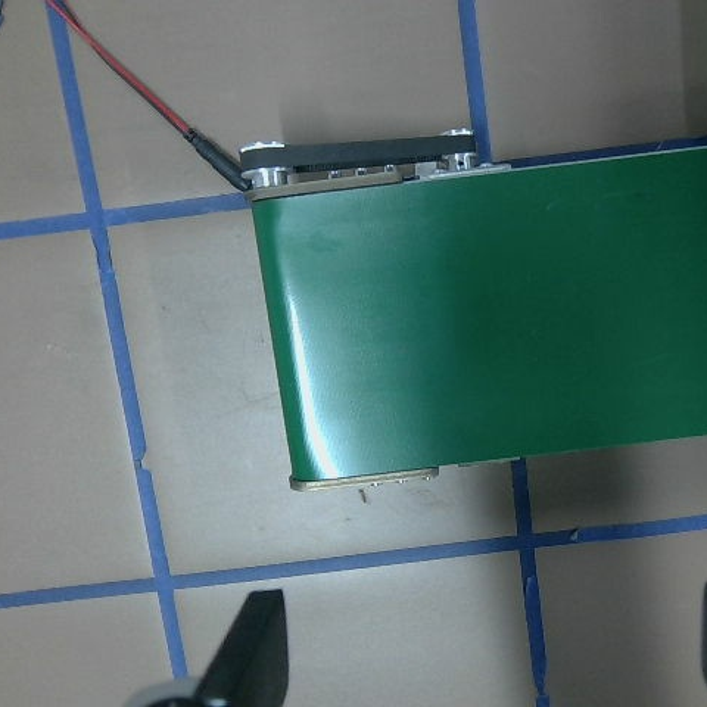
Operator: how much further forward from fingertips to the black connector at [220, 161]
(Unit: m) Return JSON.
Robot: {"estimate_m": 0.264}
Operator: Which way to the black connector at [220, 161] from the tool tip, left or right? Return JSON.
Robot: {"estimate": "left"}
